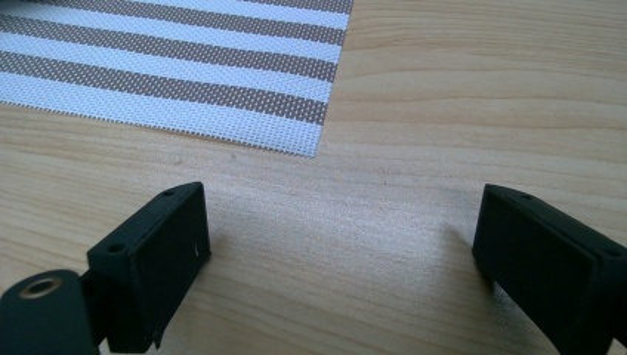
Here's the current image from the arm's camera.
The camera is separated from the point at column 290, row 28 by fifteen centimetres.
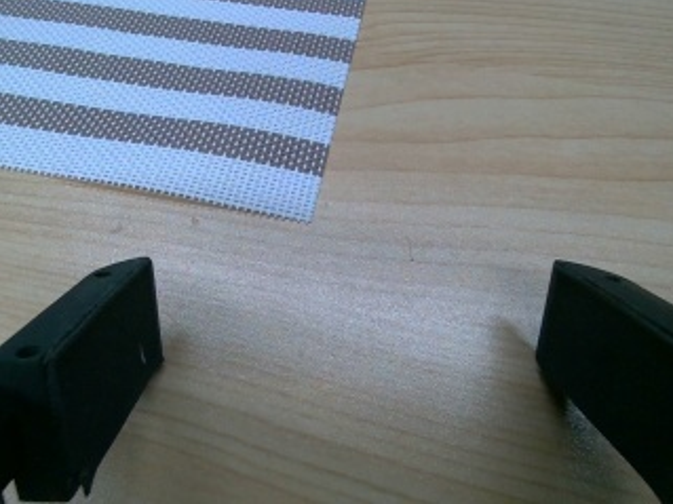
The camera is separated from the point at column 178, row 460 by nine centimetres.
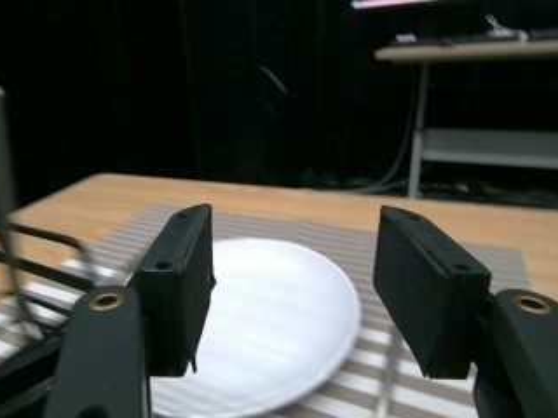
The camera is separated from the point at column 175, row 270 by seven centimetres.
